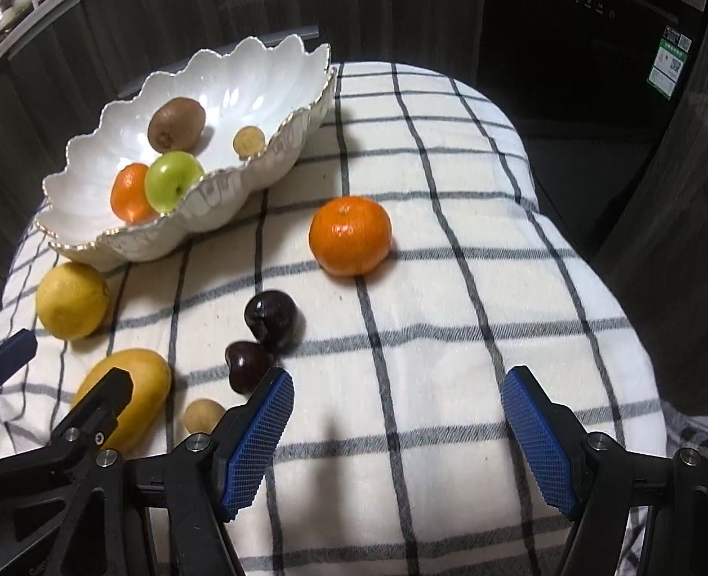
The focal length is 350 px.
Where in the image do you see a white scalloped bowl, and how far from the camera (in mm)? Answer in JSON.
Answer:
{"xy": [257, 76], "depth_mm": 307}

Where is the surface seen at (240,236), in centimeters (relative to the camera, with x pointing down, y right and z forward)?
(-3.5, -8.0, 23.2)

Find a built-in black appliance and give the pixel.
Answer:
(588,31)

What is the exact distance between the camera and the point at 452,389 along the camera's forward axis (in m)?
0.158

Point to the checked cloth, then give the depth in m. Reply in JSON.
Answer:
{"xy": [448, 318], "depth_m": 0.179}

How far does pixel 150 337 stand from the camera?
0.649ft

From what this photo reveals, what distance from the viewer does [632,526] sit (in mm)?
99

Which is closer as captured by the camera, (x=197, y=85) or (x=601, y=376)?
(x=601, y=376)

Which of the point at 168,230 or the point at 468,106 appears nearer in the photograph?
the point at 168,230

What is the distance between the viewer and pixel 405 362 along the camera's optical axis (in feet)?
0.555

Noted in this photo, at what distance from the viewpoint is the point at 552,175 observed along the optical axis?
61.7cm

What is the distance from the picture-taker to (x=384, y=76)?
13.33 inches

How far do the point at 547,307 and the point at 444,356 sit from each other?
67 mm

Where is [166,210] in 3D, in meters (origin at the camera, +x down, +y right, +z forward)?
(-0.054, -0.136, 0.220)

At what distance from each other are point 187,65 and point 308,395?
375mm

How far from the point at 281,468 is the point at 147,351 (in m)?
0.094

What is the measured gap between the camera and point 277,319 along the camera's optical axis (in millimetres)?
171

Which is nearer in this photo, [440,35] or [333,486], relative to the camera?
[333,486]

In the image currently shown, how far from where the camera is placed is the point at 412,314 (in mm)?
183

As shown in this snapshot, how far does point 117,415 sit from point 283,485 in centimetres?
8.3
